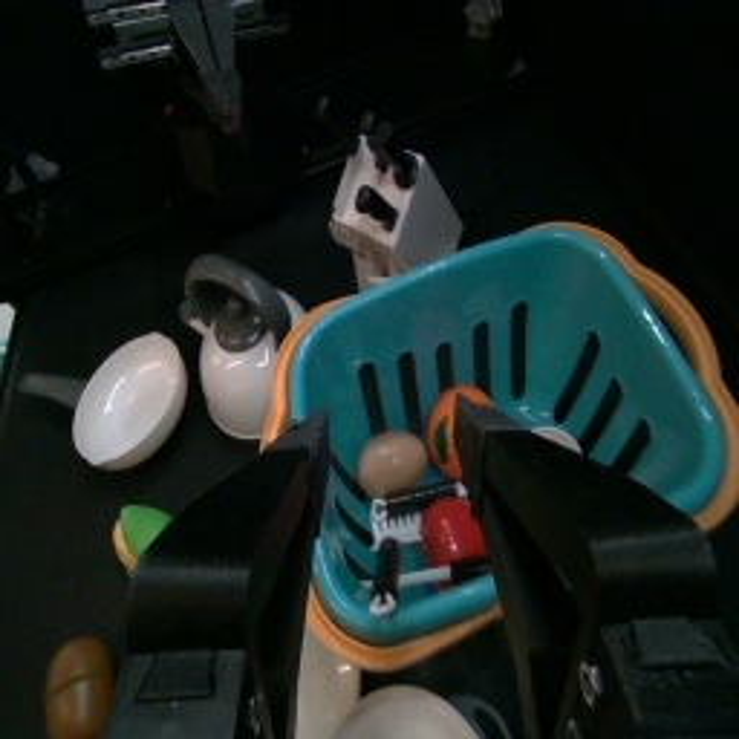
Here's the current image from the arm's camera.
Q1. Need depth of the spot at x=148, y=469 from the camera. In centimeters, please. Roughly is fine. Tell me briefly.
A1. The depth of the spot at x=148, y=469 is 44 cm.

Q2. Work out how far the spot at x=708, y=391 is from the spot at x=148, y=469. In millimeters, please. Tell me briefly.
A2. From the spot at x=708, y=391 to the spot at x=148, y=469 it is 456 mm.

